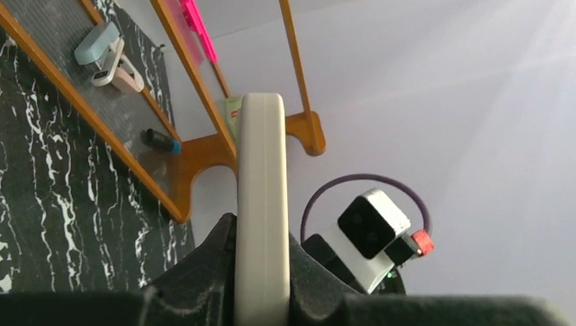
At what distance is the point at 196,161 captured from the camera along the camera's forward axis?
29.01 inches

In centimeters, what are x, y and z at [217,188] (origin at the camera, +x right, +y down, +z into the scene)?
(-16.0, 5.9, 83.6)

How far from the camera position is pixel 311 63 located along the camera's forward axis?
0.857 metres

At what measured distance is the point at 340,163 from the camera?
81.3cm

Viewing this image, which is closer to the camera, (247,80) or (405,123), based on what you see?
(405,123)

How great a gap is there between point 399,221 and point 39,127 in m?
0.378

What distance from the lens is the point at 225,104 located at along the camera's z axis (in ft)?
2.081

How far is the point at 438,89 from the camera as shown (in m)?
0.813

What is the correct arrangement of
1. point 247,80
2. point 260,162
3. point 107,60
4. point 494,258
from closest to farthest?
1. point 260,162
2. point 107,60
3. point 494,258
4. point 247,80

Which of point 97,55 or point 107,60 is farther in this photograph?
point 107,60

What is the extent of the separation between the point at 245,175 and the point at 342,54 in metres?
0.805

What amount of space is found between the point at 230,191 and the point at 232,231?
0.721m

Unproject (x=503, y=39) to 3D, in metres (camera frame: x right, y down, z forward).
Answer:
(0.446, -0.255, 0.815)

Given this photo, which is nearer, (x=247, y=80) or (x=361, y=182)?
(x=361, y=182)

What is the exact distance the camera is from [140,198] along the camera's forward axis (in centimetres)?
58.2

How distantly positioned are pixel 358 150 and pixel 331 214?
0.150m

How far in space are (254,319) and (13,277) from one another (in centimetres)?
33.4

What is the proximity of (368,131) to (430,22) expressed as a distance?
0.889 ft

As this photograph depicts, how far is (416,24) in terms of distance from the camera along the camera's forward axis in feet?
2.767

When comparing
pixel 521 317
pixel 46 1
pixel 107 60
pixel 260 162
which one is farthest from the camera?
pixel 107 60

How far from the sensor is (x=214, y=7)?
78.9 cm

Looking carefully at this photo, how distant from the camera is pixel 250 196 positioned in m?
0.092

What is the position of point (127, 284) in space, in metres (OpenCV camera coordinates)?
(-0.218, 0.165, 0.485)
